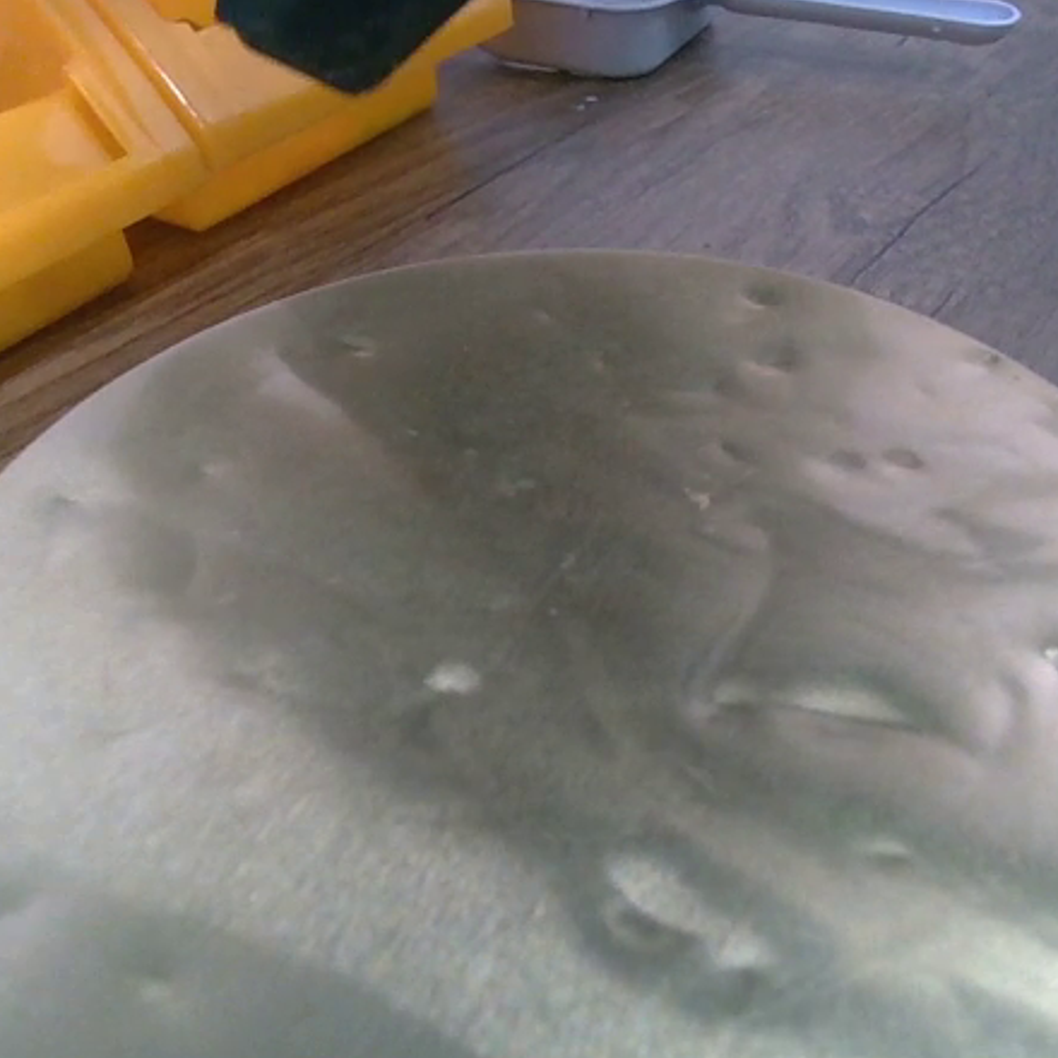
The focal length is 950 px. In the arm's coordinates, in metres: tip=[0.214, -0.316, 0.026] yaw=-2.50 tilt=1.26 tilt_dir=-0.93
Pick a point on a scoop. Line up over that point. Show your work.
Scoop: pixel (595, 18)
Where the gripper would land: (580, 887)
Error right in the picture ≈ 0.005 m
Error up in the picture ≈ 0.274 m
Picture right, in the arm's axes = (cos(yaw), sin(yaw)) = (cos(-2.50), sin(-2.50)) = (-0.801, -0.598)
Picture up, in the arm's axes = (-sin(yaw), cos(yaw)) = (0.598, -0.801)
Move = error right · picture right + error up · picture up = 0.005 · (-0.801, -0.598) + 0.274 · (0.598, -0.801) = (0.160, -0.222) m
New position = tip + move = (0.214, -0.316) + (0.160, -0.222) = (0.374, -0.538) m
Length of the move = √(0.160² + (-0.222)²) = 0.274 m
Lined up before the move (within 0.02 m)? 0.274 ≥ 0.02, so no
